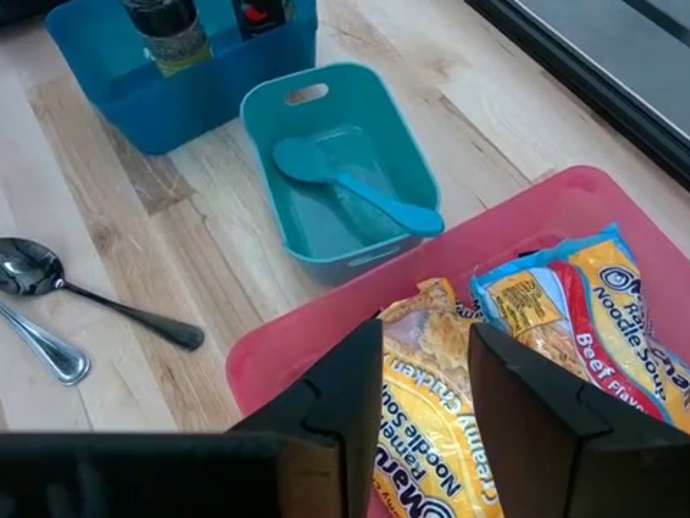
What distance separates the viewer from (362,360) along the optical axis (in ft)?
0.270

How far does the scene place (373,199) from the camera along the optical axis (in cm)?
30.7

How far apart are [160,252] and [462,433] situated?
0.250 m

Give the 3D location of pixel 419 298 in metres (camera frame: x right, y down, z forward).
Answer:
(0.045, 0.024, 0.282)

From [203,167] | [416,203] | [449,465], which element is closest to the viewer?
[449,465]

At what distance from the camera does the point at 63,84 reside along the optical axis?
17.49 inches

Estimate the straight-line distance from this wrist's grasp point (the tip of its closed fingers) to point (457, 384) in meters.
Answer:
0.157

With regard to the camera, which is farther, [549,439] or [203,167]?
[203,167]

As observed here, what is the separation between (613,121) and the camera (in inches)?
14.83

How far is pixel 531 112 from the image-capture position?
15.44 inches

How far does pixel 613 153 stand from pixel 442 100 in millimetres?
150

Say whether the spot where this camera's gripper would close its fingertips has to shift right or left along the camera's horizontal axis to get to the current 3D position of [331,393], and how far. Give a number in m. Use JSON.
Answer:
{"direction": "left", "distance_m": 0.022}

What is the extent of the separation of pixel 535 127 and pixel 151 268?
326mm

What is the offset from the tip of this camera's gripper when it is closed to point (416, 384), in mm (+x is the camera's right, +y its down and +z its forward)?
(20, 51, 149)

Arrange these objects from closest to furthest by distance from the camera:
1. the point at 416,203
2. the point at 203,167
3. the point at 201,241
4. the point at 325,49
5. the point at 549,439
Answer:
the point at 549,439, the point at 416,203, the point at 201,241, the point at 203,167, the point at 325,49

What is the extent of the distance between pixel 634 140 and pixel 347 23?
0.940 ft

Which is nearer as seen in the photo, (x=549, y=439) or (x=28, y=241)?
(x=549, y=439)

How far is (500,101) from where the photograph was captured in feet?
1.314

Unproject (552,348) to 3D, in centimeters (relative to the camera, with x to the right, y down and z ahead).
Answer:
(11.2, 4.9, 24.3)

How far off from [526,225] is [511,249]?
19 mm

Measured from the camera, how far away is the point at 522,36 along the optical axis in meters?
0.423

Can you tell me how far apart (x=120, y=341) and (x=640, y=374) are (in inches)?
12.72

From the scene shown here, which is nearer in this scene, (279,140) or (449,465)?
(449,465)

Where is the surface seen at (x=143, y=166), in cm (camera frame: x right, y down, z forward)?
(-16.4, -7.6, 39.5)

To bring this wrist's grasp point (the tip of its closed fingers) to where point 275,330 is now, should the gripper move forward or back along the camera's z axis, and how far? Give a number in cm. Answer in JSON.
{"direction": "forward", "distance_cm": 15.1}

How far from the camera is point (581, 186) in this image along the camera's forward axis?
293 millimetres

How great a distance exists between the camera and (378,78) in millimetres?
338
